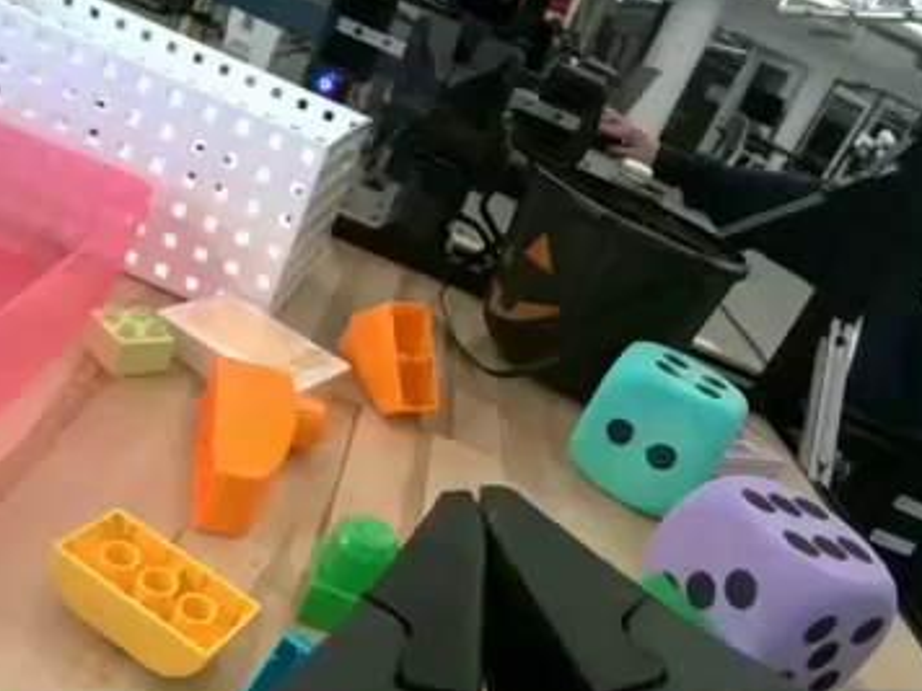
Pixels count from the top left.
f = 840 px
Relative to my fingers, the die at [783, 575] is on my right.
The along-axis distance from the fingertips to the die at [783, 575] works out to 19.8 cm.
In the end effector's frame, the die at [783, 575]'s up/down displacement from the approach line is 13.9 cm down.
